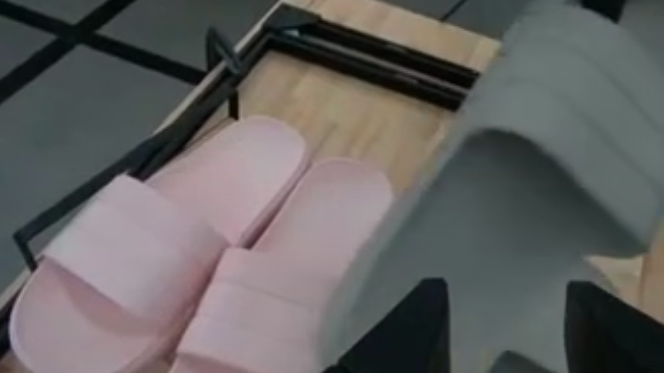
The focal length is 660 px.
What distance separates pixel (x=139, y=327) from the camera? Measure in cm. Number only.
42.1
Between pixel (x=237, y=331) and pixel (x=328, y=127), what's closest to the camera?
pixel (x=237, y=331)
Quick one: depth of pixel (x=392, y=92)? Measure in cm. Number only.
86.3
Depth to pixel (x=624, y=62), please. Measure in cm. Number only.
26.6
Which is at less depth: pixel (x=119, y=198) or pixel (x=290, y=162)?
pixel (x=119, y=198)
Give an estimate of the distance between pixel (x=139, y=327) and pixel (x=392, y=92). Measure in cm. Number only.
52.5
